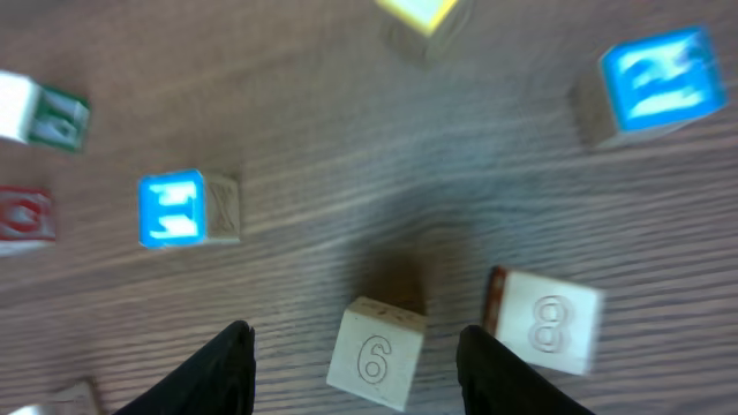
Input: Operator check: the red-printed cube seen at column 27, row 219 left or right of TCP?
Output: left
Input: Tell the distance of the fingers tips to the pale hammer-printed wooden cube seen at column 383, row 330.
Output: 45mm
Input: What is the remaining forward travel for the fingers to reach the red-printed cube seen at column 27, row 219?
Output: 101mm
